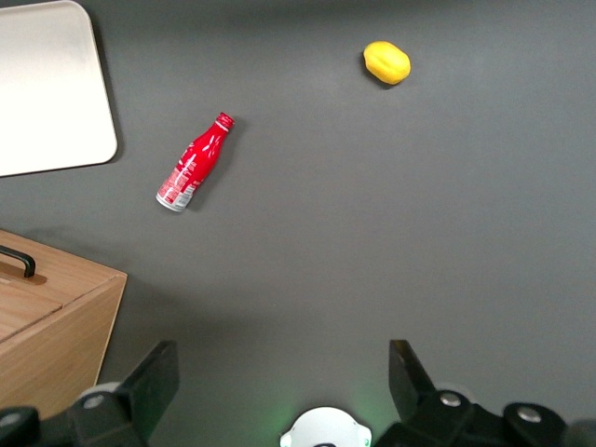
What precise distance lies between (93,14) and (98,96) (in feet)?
0.440

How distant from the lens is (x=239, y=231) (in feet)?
2.193

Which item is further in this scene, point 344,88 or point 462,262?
point 462,262

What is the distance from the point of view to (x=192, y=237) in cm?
67.1

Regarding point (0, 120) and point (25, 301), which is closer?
point (25, 301)

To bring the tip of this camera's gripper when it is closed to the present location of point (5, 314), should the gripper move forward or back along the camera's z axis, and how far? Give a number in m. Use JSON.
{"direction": "forward", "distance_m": 0.297}

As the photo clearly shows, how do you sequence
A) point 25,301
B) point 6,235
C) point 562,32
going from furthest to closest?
point 6,235 → point 562,32 → point 25,301

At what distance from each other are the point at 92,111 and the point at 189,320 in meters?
0.423

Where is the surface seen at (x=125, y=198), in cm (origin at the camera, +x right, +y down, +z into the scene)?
(-32.6, -4.6, 65.8)

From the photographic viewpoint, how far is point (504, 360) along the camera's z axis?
2.344 feet

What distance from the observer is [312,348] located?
70.9 cm

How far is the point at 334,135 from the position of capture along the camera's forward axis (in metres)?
0.639

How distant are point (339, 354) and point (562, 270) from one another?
45.9 centimetres

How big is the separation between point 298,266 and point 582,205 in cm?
54.2

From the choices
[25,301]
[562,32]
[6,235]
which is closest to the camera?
[25,301]

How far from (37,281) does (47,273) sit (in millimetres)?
36

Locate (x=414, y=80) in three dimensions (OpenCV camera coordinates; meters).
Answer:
(0.197, -0.251, 0.623)

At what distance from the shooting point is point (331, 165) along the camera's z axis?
2.126ft

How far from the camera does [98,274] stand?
25.24 inches

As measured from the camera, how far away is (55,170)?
64.9 centimetres

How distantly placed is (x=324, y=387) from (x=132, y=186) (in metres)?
0.540

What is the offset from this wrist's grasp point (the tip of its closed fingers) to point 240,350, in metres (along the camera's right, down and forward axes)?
(-0.112, 0.198, 0.555)

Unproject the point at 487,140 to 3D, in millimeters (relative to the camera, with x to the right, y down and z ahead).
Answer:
(333, -151, 641)

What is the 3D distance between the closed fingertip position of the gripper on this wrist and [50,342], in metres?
0.481

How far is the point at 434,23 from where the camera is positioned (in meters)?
0.608

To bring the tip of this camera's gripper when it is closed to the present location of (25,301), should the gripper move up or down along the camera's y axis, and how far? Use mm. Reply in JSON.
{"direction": "down", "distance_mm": 54}
